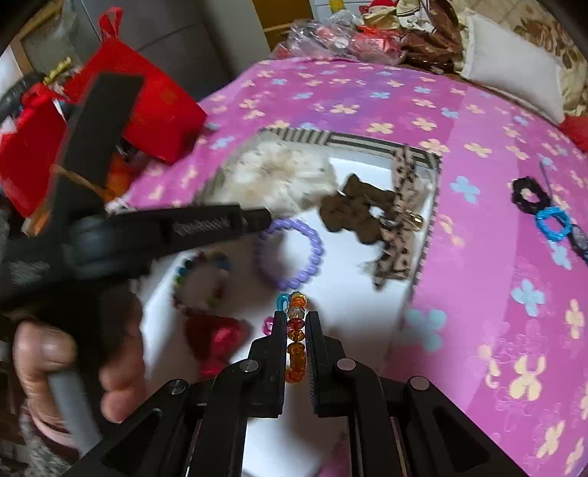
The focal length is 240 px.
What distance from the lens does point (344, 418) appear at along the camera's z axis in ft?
0.402

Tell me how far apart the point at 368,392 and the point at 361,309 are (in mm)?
111

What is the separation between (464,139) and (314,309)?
1.037 ft

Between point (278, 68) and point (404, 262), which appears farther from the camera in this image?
point (278, 68)

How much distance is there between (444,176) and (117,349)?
31.6 centimetres

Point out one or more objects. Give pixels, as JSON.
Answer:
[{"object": "purple bead bracelet", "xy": [289, 251]}, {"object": "orange bead strand", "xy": [294, 340]}]

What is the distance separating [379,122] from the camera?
0.309m

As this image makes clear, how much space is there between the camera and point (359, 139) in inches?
9.26

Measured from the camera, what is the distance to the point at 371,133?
29.4 cm

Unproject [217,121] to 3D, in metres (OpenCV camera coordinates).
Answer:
(-0.162, -0.256, 0.446)

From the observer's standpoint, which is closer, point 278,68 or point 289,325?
point 289,325

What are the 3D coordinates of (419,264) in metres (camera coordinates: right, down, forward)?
(0.095, 0.018, 0.160)

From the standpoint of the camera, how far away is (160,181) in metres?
0.358

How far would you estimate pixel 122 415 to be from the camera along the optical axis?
0.226 feet

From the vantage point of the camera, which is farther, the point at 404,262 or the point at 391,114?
the point at 391,114

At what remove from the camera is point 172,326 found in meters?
0.191

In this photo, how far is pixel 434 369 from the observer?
127 mm

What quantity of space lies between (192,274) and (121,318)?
13.5cm
